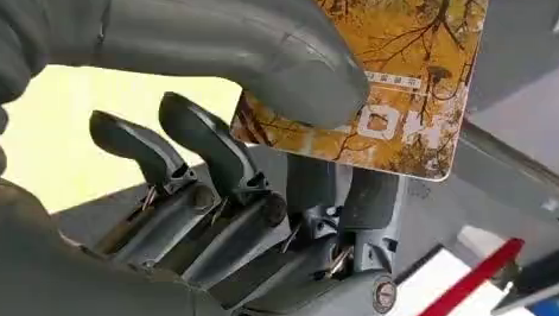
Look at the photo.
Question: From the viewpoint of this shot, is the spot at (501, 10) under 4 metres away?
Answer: yep

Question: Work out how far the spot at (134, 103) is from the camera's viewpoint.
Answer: About 0.35 metres from the camera.

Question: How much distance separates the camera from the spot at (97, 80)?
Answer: Close to 0.33 metres.

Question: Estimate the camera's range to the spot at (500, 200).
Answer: I'd estimate 1.32 metres.

